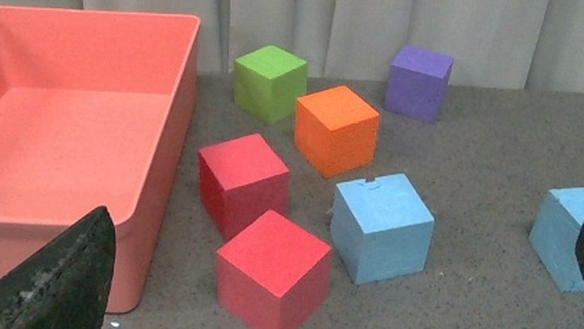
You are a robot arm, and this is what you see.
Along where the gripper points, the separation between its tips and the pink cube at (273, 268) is 20.2 centimetres.
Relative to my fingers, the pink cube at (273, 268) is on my left.
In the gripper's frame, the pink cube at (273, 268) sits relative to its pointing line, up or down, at 20.7 centimetres down.
